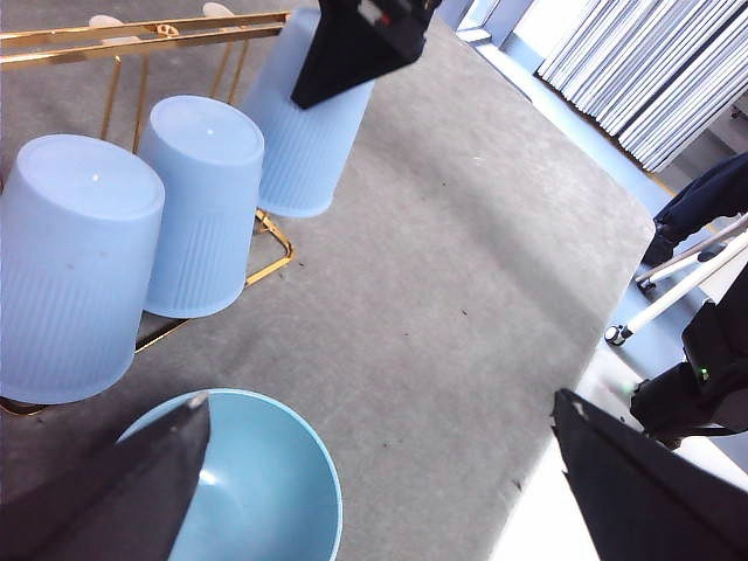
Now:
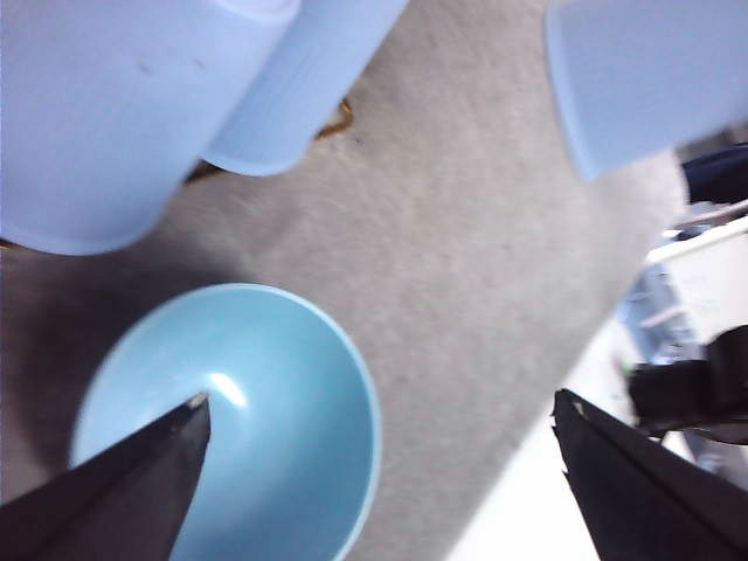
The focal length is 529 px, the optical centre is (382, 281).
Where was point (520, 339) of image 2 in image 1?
[498, 387]
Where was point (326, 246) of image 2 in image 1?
[289, 352]
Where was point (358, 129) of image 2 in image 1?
[300, 256]
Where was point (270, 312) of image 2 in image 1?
[230, 409]
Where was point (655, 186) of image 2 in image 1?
[612, 221]
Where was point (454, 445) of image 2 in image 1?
[449, 496]
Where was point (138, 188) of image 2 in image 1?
[98, 340]
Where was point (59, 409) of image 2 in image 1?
hidden
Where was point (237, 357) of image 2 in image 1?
[219, 454]
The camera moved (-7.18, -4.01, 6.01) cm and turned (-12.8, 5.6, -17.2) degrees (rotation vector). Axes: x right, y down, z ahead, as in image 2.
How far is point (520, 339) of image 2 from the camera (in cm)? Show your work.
In image 1: (498, 387)
Lens distortion: small
Corrected for the turn = (498, 387) rotated by (12.8, -5.6, 17.2) degrees = (425, 289)
Parallax in x = 425 − 520 = -95 px
Pixels from centre = 425 − 382 = 43 px
Depth = (focal length × move right − pixels from centre × move ahead) ÷ parallax = (529 × (-7.18) − 43 × 6.01) ÷ (-95) = (-3798.22 − 258.43) ÷ (-95) = -4056.65 ÷ (-95) = 42.7 cm
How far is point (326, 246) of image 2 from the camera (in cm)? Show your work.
In image 1: (289, 352)
Lens distortion: small
Corrected for the turn = (289, 352) rotated by (12.8, -5.6, 17.2) degrees = (236, 196)
Parallax in x = 236 − 326 = -90 px
Pixels from centre = 236 − 382 = -146 px
Depth = (focal length × move right − pixels from centre × move ahead) ÷ parallax = (529 × (-7.18) − (-146) × 6.01) ÷ (-90) = (-3798.22 − (-877.46)) ÷ (-90) = -2920.76 ÷ (-90) = 32.5 cm
